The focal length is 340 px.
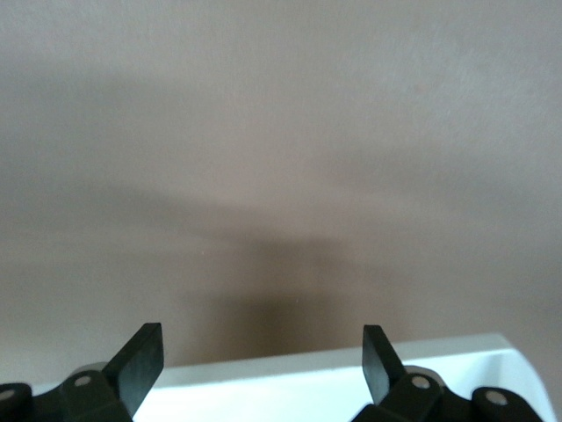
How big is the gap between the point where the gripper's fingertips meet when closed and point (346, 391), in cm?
11.2

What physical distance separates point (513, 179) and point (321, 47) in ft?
0.62

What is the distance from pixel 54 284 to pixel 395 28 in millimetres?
359

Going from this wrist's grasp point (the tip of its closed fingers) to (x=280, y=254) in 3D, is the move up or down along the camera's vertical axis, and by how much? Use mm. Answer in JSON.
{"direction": "up", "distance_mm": 27}

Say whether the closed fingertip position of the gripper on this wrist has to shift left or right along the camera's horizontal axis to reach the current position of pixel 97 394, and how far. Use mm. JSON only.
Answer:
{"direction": "left", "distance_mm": 46}

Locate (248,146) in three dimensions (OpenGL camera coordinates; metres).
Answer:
(-0.027, 0.054, -0.268)

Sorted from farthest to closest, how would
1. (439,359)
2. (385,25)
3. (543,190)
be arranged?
1. (543,190)
2. (385,25)
3. (439,359)

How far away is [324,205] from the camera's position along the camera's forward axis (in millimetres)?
286

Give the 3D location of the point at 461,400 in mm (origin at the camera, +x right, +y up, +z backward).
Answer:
(55, -57, -104)

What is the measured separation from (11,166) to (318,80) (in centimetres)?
25.3

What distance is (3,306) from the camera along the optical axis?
31.9cm

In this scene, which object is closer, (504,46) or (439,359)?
(439,359)

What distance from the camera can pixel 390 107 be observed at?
0.26m

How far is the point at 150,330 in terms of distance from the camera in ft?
0.47

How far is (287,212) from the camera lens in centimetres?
28.8

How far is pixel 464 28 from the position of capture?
24.0 cm

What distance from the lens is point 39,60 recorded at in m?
0.24

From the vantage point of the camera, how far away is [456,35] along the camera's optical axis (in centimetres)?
24.1

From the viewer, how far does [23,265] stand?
0.30 meters

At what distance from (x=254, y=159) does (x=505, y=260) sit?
0.24 m

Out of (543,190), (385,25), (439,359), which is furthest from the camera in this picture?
(543,190)

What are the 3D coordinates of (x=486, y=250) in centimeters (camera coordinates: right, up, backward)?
(18.1, -3.2, -30.3)

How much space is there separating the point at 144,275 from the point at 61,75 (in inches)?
6.82

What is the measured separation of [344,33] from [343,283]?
0.21m

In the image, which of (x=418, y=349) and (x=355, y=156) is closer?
(x=418, y=349)

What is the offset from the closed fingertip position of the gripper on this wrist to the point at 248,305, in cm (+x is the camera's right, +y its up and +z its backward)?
(-2.3, -2.3, -15.7)

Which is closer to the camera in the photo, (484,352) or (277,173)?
(484,352)
